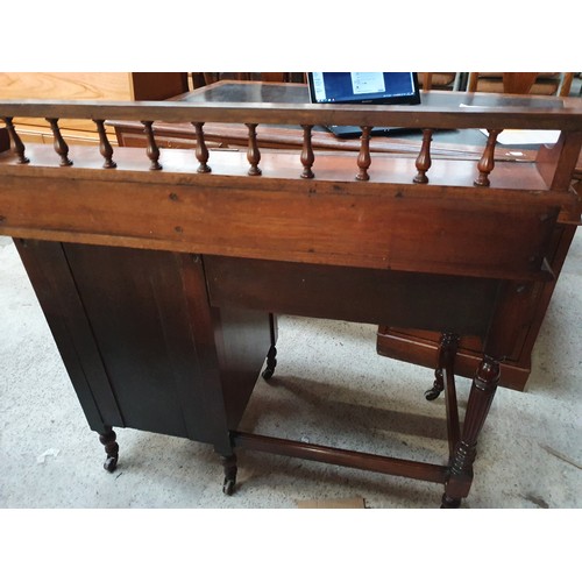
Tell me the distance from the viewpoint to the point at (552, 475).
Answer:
Close to 186.9 cm.
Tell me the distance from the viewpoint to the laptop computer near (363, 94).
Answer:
Close to 191.2 cm.
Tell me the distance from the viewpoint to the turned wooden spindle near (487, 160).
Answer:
Close to 121.1 cm.
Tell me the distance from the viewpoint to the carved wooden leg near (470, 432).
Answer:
Close to 157.1 cm.
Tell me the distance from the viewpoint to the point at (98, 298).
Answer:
Close to 158.2 cm.
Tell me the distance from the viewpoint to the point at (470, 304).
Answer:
Close to 139.0 cm.
